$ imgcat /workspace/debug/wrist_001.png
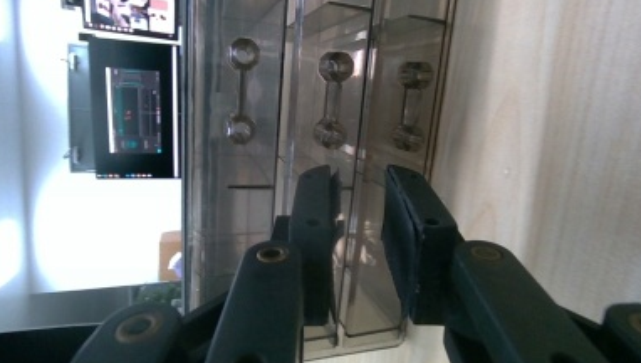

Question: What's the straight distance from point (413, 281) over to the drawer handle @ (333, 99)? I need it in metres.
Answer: ~0.08 m.

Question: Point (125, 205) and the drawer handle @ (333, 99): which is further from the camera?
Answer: Point (125, 205).

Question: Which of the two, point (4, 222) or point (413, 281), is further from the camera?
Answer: Point (4, 222).

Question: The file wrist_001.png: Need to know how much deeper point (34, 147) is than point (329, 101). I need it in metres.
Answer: ~2.88 m.

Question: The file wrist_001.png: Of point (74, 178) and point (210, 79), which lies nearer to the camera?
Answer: Point (210, 79).

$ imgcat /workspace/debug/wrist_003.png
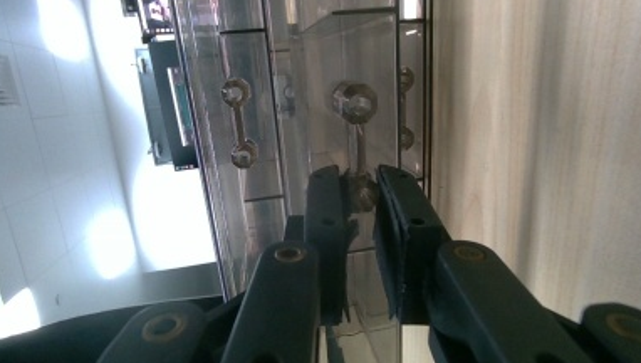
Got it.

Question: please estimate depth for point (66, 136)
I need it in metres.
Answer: ~2.84 m.

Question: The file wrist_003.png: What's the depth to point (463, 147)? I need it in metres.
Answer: ~0.14 m.

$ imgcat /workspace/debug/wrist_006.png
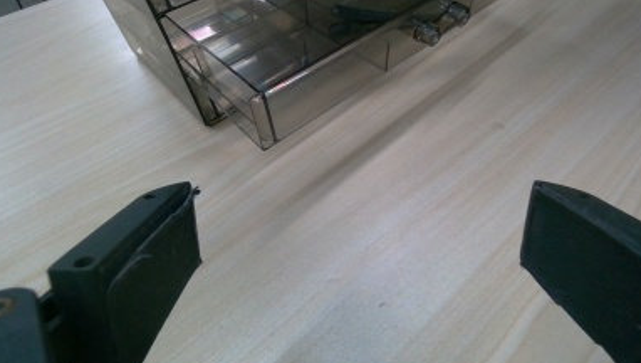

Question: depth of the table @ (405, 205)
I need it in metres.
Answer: ~0.18 m.

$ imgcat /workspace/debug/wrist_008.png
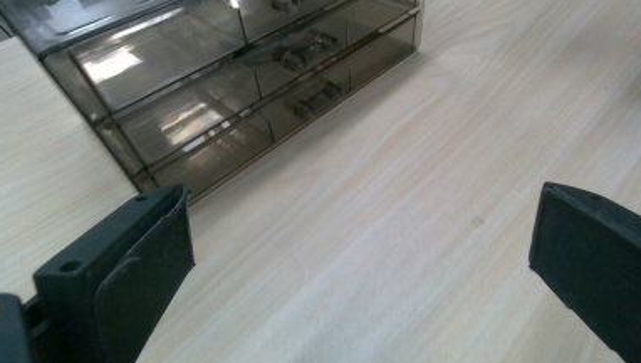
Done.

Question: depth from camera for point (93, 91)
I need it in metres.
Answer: ~0.14 m.

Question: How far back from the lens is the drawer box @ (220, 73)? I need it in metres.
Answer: ~0.18 m.

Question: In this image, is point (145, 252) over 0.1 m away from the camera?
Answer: No.

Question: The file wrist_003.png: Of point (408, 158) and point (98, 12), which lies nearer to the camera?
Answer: Point (408, 158).

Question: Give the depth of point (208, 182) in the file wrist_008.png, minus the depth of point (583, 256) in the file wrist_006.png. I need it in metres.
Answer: 0.14 m.

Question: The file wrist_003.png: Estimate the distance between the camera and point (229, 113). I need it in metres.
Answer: ~0.15 m.

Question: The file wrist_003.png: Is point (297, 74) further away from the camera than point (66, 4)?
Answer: No.

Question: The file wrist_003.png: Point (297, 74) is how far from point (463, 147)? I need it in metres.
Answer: ~0.07 m.

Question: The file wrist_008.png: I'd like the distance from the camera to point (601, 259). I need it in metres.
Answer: ~0.07 m.

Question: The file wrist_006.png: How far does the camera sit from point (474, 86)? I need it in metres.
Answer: ~0.22 m.

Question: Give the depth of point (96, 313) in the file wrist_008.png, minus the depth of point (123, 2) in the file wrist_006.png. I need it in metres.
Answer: -0.15 m.

